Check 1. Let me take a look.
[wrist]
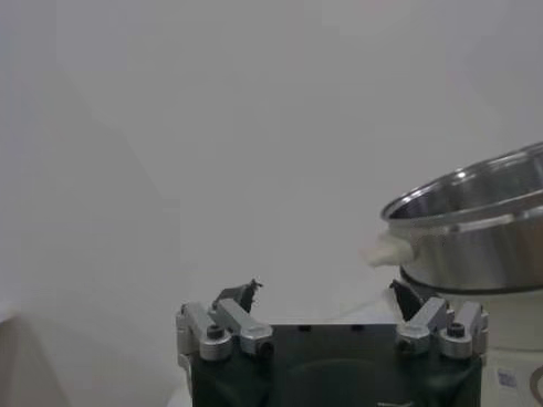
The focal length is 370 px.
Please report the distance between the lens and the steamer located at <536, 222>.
0.247 m
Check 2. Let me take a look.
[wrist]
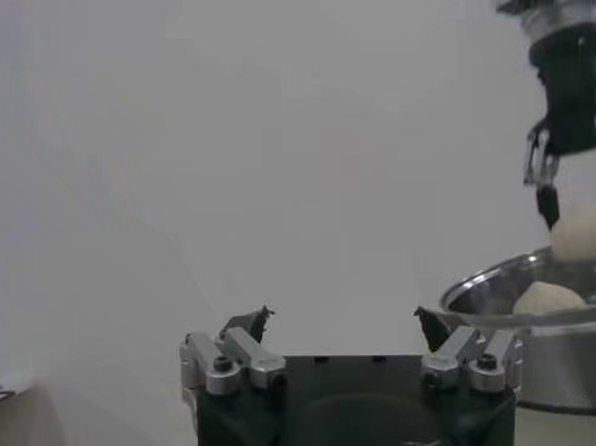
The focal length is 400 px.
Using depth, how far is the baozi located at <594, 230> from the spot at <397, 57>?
0.491 m
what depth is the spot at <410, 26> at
0.696 m
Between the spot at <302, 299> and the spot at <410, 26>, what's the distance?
0.522 m
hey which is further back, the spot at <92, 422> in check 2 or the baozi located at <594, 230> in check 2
The spot at <92, 422> in check 2
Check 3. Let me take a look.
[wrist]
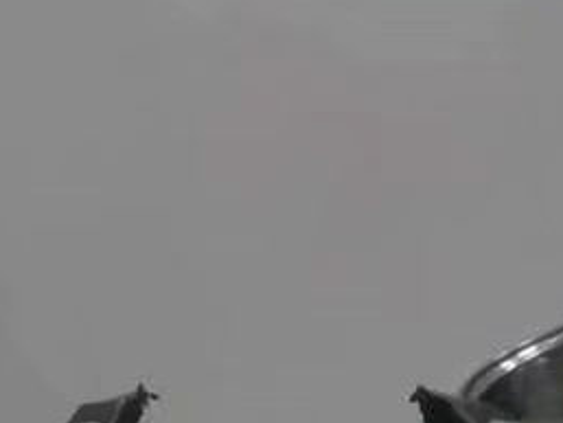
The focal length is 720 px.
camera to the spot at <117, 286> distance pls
0.699 m
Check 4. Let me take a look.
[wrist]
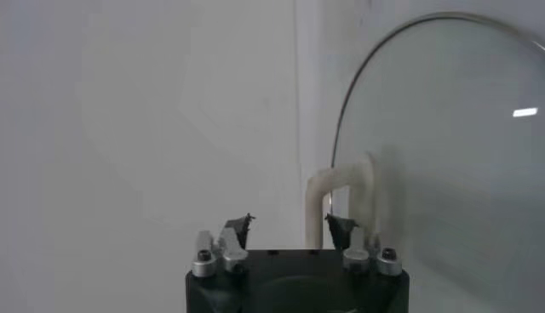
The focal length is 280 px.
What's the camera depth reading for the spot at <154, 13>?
0.503 m
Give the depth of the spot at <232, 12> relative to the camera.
0.526 m
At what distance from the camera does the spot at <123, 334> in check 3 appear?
0.697 m
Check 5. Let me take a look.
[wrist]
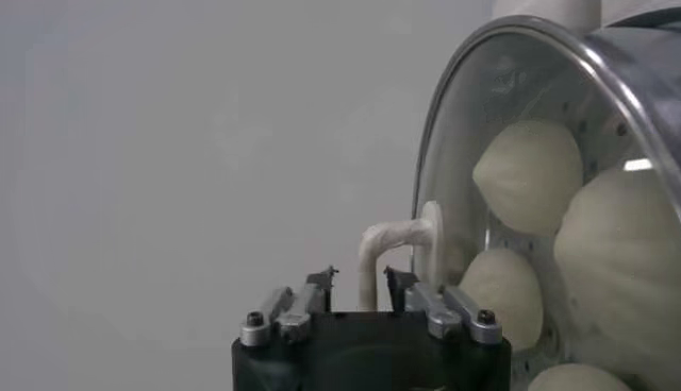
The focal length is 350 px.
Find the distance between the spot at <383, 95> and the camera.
0.551 m
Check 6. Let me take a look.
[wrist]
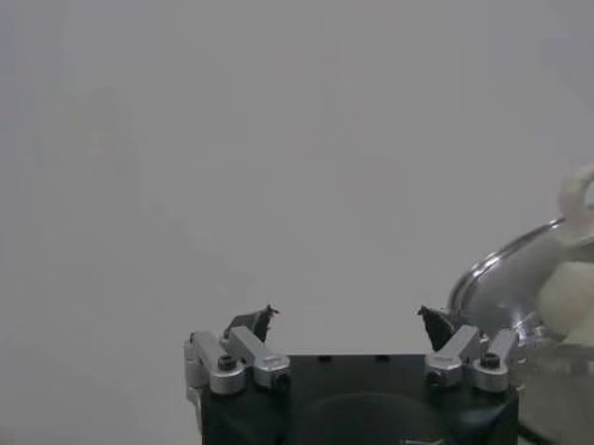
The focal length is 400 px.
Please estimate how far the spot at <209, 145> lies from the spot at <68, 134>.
0.196 m
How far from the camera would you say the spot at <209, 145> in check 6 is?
0.589 m
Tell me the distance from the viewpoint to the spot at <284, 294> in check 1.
0.722 m
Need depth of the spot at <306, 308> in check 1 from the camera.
0.725 m
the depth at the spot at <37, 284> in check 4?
0.471 m
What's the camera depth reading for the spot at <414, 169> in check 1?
0.709 m
